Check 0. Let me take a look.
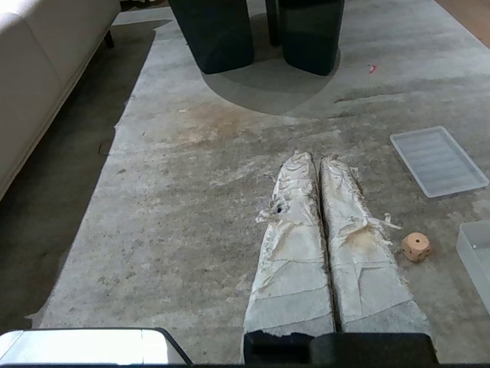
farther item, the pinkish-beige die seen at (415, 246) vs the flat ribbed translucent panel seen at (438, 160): flat ribbed translucent panel
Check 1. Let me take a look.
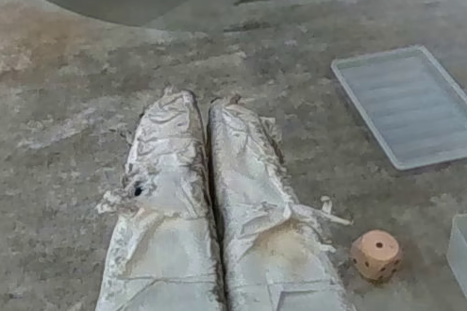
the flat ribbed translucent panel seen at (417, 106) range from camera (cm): 103.5
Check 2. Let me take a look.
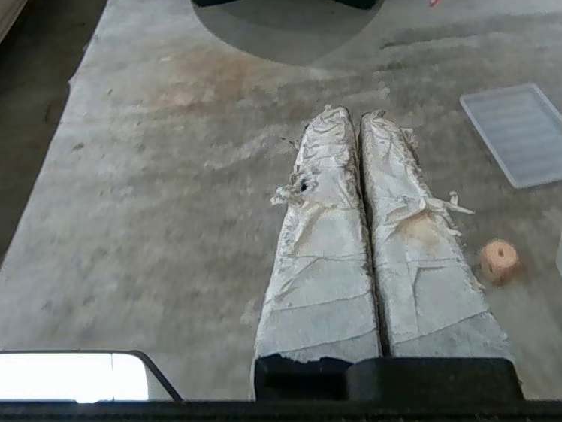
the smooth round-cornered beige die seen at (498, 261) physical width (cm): 6.8
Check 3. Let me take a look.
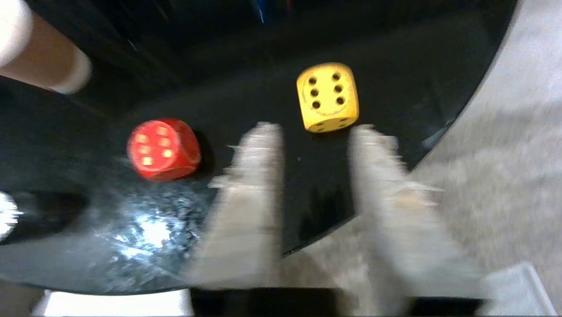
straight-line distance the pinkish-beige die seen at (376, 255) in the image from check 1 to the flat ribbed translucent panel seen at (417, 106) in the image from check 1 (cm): 36.6
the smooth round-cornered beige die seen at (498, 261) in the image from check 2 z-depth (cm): 76.4
